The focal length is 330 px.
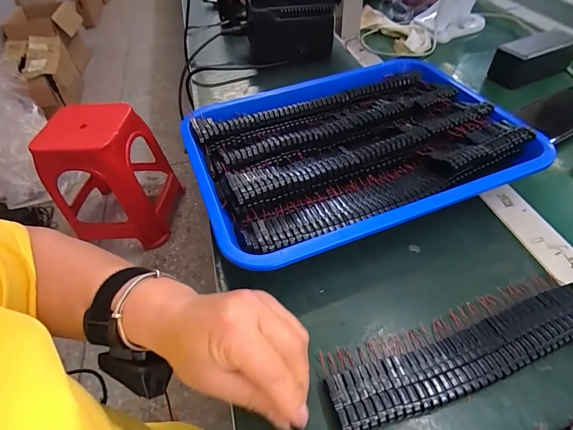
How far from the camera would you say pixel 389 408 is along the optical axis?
0.735ft

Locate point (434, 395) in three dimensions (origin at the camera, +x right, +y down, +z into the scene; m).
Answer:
(0.101, 0.123, 0.228)

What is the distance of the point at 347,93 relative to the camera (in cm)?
43.0

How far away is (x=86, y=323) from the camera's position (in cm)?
26.6

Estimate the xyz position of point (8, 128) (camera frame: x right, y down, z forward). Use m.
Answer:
(-1.322, -0.411, 1.593)

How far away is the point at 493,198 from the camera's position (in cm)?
36.4

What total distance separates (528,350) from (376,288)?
0.116m

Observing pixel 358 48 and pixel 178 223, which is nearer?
pixel 358 48

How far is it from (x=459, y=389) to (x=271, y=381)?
13.5 cm

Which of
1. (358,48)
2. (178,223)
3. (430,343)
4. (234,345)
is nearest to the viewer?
(234,345)

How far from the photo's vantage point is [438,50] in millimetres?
665

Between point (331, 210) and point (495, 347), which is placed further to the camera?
point (331, 210)

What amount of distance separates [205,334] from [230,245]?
8.8 cm

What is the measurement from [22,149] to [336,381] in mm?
1925

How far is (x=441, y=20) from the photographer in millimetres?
655

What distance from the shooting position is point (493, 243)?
1.070 ft

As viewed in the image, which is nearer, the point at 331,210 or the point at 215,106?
the point at 331,210

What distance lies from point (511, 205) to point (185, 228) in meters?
1.237

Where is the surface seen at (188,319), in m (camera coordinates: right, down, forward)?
(-0.066, 0.070, 0.225)

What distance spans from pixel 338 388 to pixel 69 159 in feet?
3.919

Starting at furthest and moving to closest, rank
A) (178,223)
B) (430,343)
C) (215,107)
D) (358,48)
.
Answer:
1. (178,223)
2. (358,48)
3. (215,107)
4. (430,343)

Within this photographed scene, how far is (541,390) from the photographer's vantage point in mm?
242

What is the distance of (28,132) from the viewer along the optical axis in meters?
1.590
